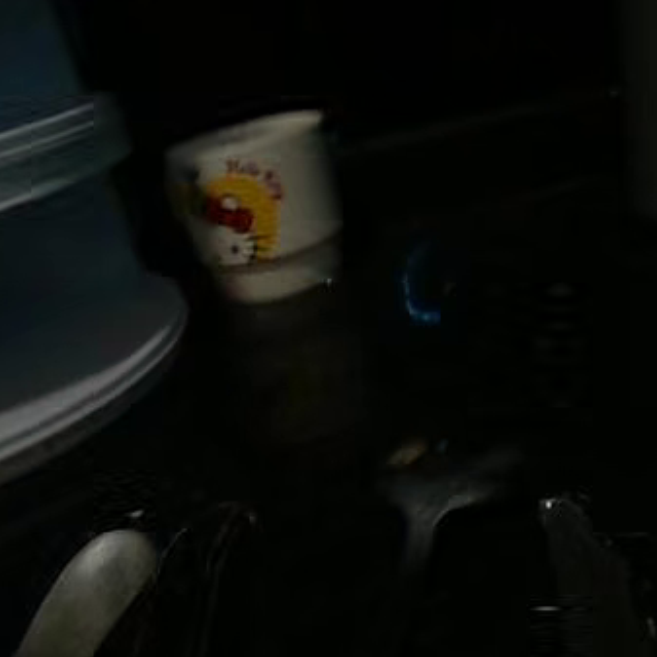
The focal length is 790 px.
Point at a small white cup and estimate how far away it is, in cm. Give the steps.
Position in the image: (250, 182)
Edge pixels: (185, 223), (333, 196)
Apparent size = √((333 - 185)² + (223 - 196)²) = 150 px
True size ≈ 7.7 cm
Depth = focal length · true size / apparent size = 790 · 7.7 / 150 = 40.6 cm
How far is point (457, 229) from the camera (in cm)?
45.1
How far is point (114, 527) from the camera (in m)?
0.261
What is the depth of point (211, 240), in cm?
39.9
